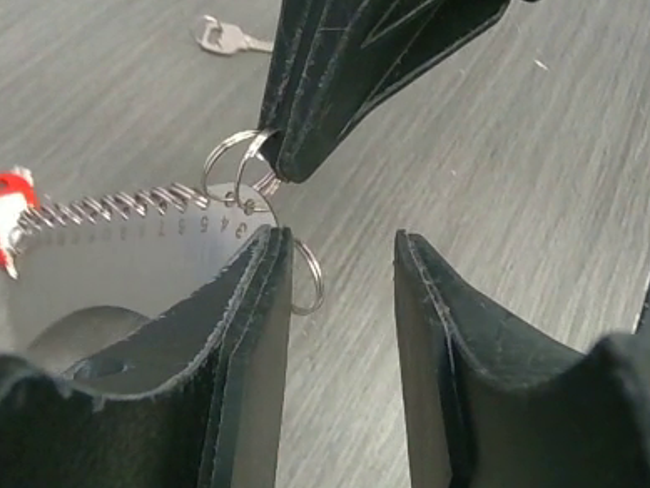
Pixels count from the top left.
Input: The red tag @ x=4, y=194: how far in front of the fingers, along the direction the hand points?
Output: 3.3 inches
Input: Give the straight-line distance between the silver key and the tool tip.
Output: 9.4 inches
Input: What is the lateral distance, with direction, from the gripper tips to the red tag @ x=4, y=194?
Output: 5.6 inches left
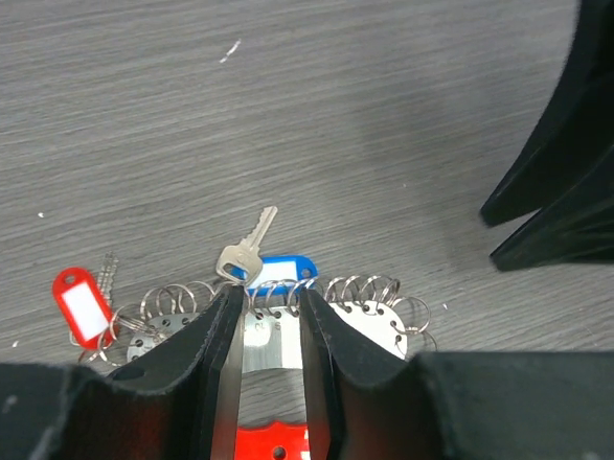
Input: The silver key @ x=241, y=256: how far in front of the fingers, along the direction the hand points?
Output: 2.6 inches
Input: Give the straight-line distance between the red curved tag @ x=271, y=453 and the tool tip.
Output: 4.0 inches
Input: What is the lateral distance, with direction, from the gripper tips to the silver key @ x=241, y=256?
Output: 0.7 inches left
